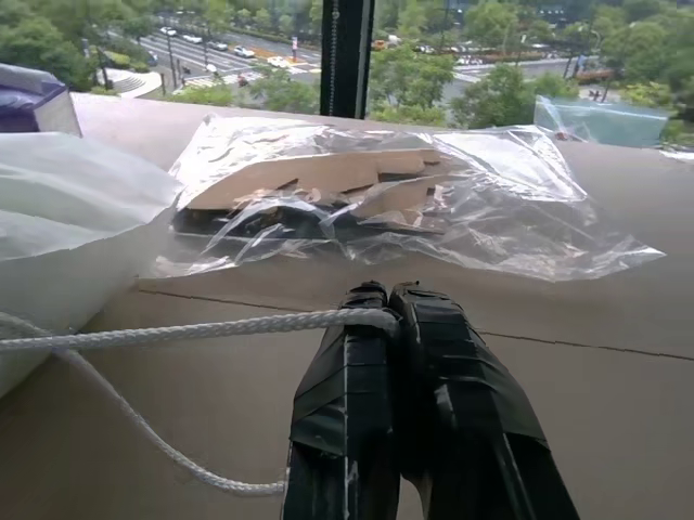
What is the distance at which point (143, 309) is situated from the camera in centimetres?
23.4

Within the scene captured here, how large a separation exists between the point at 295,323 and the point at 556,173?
1.027 ft

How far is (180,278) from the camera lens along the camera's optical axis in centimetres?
25.7

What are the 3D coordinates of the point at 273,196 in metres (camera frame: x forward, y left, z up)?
(0.305, 0.047, 0.045)

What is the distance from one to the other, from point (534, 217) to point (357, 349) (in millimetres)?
261

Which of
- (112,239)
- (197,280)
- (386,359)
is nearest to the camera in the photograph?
(386,359)

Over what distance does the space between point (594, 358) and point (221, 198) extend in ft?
0.819

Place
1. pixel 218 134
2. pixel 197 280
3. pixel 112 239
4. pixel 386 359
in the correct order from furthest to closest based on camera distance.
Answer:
pixel 218 134 → pixel 197 280 → pixel 112 239 → pixel 386 359

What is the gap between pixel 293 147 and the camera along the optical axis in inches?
13.94

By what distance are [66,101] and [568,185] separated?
18.70 inches

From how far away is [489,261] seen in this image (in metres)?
0.270

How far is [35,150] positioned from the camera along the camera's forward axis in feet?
0.651

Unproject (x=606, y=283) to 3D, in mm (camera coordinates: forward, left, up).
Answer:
(255, -160, -14)

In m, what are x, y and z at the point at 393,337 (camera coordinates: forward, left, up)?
(0.074, -0.009, -0.013)

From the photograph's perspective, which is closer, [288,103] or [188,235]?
[188,235]

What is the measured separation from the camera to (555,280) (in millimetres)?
256

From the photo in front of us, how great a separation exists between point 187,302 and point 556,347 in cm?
19.9

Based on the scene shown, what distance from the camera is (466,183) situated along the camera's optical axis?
0.310m

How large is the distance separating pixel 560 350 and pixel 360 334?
18.1 cm

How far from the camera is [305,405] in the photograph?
63 mm

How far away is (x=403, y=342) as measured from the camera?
73mm

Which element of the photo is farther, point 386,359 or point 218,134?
point 218,134

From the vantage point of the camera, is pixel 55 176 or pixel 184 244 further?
pixel 184 244
